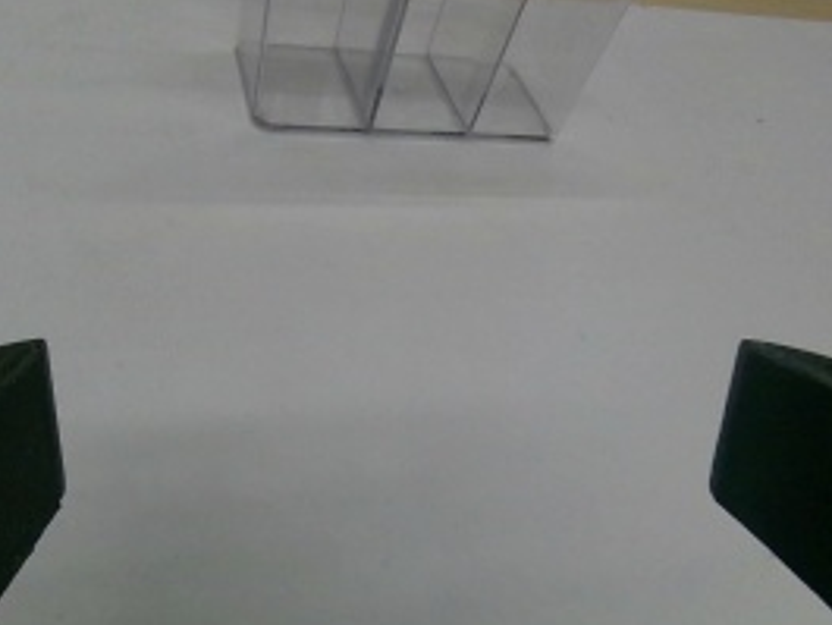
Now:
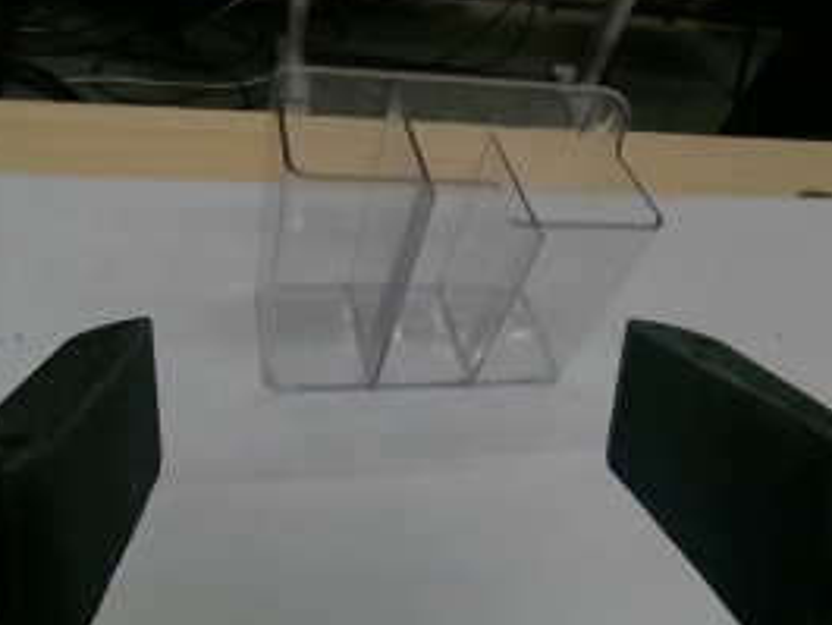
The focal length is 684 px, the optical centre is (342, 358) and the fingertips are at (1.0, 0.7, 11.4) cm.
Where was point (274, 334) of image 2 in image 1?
[261, 82]
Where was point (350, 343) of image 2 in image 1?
[340, 94]
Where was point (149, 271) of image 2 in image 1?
[119, 22]
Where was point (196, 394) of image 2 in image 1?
[181, 130]
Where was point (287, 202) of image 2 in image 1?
out of view
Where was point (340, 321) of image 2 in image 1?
[328, 76]
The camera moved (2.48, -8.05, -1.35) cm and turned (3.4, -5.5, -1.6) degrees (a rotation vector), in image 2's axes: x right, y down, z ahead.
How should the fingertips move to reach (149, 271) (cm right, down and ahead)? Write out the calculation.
Match in image 1: (119, 22)
Lens distortion: small
Without the rotation = (119, 22) rotated by (-3.4, 5.5, 1.6) degrees = (203, 74)
Shift in y = 74 - 271 = -197 px
Pixels from centre = 74 - 358 = -284 px
Depth = (focal length * move down - pixels from centre * move ahead) / shift = (684 * (-8.05) - (-284) * (-1.35)) / (-197) = (-5506.2 - 383.4) / (-197) = -5889.6 / (-197) = 29.9 cm
Right of the camera = (x - centre x) * depth / focal length = (149 - 342) * 29.9 / 684 = -8.4 cm
Down from the camera = (y - centre y) * depth / focal length = (271 - 358) * 29.9 / 684 = -3.8 cm
Offset = (right, down, depth) - fingertips = (-8.4, -3.8, 29.9) - (1.0, 0.7, 11.4) = (-9.4, -4.5, 18.5) cm
Would the fingertips close on that exact spot? no
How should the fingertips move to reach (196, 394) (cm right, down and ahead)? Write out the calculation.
Match in image 1: (181, 130)
Lens distortion: small
Without the rotation = (181, 130) rotated by (-3.4, 5.5, 1.6) degrees = (257, 174)
Shift in y = 174 - 394 = -220 px
Pixels from centre = 174 - 358 = -184 px
Depth = (focal length * move down - pixels from centre * move ahead) / shift = (684 * (-8.05) - (-184) * (-1.35)) / (-220) = (-5506.2 - 248.4) / (-220) = -5754.6 / (-220) = 26.2 cm
Right of the camera = (x - centre x) * depth / focal length = (196 - 342) * 26.2 / 684 = -5.6 cm
Down from the camera = (y - centre y) * depth / focal length = (394 - 358) * 26.2 / 684 = 1.4 cm
Offset = (right, down, depth) - fingertips = (-5.6, 1.4, 26.2) - (1.0, 0.7, 11.4) = (-6.6, 0.7, 14.8) cm
Would the fingertips close on that exact spot? no
